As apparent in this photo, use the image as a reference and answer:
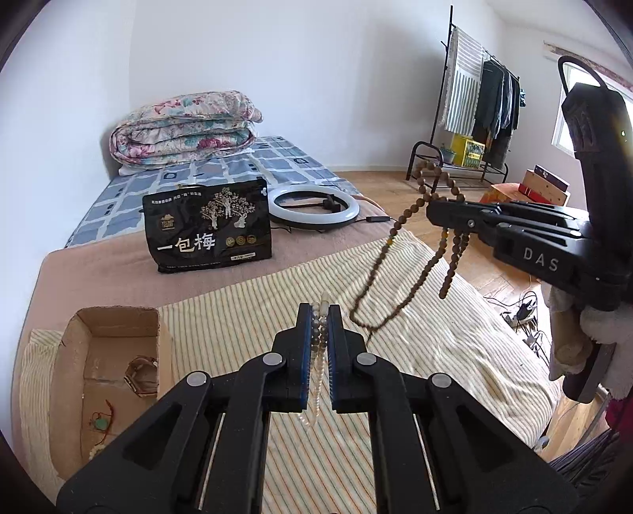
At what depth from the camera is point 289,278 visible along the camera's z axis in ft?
1.402

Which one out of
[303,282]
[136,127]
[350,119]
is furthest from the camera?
[350,119]

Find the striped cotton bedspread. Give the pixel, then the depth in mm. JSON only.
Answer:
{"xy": [435, 356], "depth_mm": 315}

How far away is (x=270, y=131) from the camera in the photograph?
1.508m

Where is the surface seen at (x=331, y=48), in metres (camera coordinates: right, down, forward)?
(0.097, -1.403, 1.277)

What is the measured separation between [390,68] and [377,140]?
659mm

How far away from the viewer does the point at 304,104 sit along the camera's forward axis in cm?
148.6

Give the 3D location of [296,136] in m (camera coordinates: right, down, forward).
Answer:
(-0.149, -0.806, 1.611)

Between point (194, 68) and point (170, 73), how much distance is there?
150mm

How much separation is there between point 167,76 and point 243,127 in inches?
28.69

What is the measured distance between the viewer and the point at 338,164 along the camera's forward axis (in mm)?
1892

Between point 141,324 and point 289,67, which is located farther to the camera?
point 289,67

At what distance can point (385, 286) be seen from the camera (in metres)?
0.431

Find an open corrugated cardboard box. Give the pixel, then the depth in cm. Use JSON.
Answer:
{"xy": [115, 316], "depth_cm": 24.8}

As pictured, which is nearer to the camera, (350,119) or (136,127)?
(136,127)

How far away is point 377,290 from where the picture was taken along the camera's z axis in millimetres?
423

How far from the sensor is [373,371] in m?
0.071

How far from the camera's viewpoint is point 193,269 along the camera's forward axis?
0.414m

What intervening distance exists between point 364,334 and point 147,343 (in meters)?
0.325
